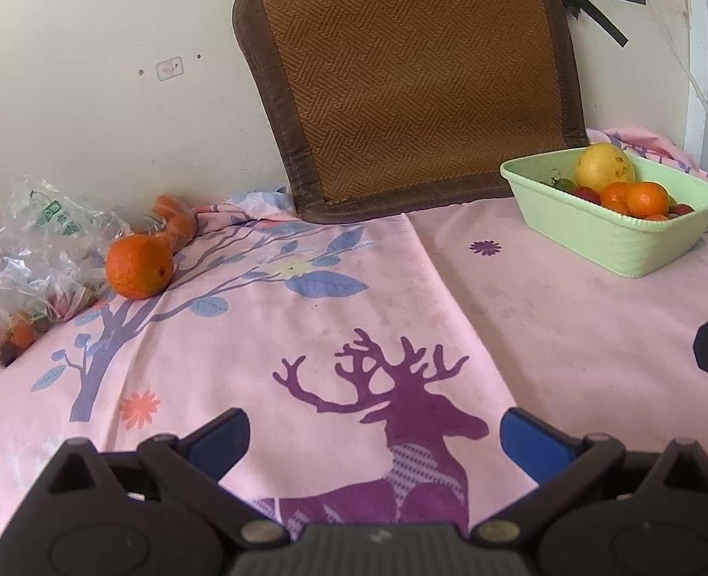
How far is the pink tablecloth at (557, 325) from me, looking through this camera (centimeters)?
22.3cm
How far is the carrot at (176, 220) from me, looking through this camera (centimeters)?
46.5cm
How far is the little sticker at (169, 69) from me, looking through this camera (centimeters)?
40.0cm
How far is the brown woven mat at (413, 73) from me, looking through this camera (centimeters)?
41.7cm
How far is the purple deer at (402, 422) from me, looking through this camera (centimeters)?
19.1cm
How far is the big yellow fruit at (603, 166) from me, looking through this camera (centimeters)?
31.6cm
